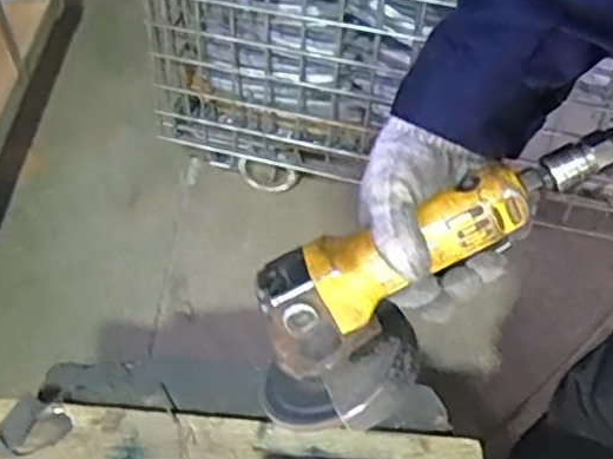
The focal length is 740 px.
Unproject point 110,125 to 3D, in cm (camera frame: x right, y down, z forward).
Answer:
(-41.0, -21.7, 154.7)

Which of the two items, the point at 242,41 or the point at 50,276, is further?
the point at 50,276

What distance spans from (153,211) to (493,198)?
110.1 cm

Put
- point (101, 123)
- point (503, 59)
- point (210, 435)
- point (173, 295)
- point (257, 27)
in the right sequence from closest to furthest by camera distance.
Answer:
point (503, 59) → point (210, 435) → point (257, 27) → point (173, 295) → point (101, 123)

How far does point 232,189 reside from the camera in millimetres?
1453

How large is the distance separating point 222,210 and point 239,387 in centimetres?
76.6

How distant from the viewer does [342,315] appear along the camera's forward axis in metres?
0.427

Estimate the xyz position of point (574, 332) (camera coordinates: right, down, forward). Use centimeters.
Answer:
(44.2, 16.9, 122.7)

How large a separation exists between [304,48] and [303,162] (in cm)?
27.0

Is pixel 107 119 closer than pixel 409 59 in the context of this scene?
No

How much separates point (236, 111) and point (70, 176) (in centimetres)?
41.5

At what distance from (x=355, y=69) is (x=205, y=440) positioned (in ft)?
2.283

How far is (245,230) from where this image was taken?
4.487 ft

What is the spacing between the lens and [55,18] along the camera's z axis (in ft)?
5.454

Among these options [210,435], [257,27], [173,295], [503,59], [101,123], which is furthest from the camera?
[101,123]

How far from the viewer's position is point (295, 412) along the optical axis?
453 millimetres

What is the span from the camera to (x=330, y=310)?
1.403 feet

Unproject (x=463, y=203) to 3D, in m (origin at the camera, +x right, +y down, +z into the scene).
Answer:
(0.089, -0.015, 0.420)

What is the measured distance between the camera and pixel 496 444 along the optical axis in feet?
3.491

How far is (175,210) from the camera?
1438mm

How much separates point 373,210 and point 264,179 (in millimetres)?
989

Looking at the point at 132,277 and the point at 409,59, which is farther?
the point at 132,277

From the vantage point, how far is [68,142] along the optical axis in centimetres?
150.3
